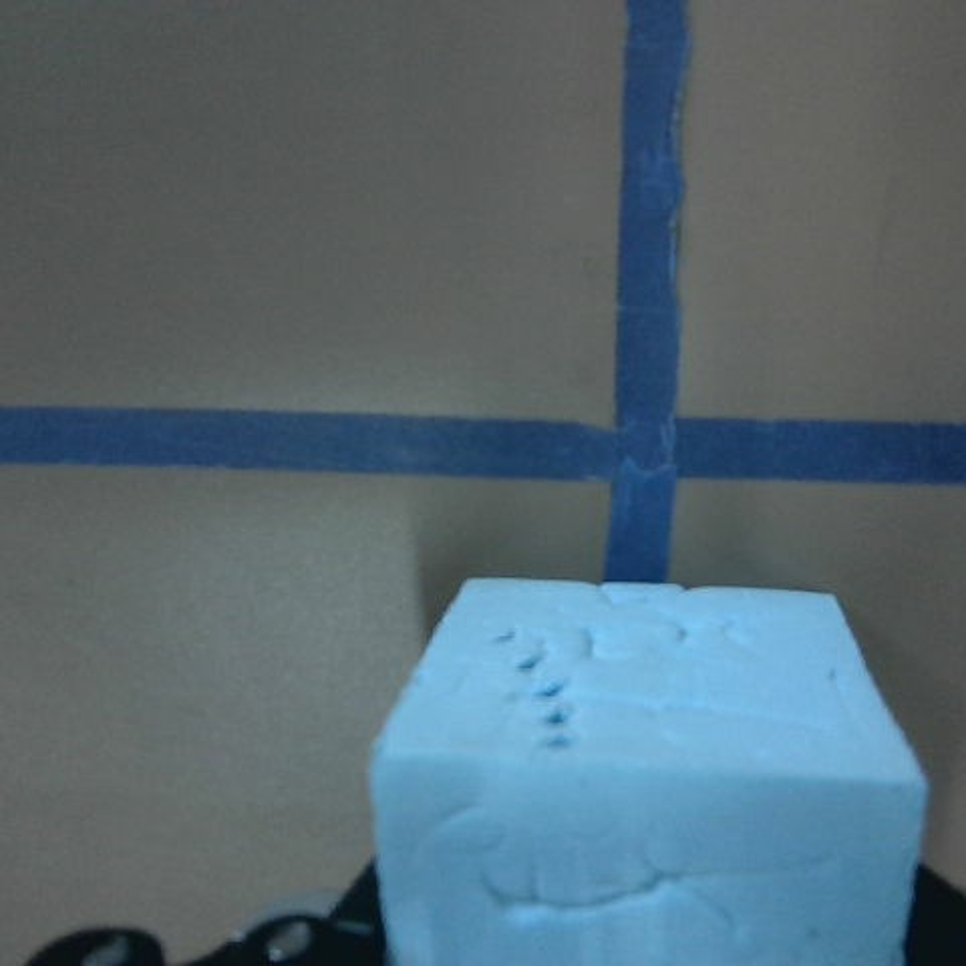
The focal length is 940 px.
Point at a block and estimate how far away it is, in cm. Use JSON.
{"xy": [624, 773], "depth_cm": 10.0}
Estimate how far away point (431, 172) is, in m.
0.144
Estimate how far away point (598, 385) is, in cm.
14.9
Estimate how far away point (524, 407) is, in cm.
15.1
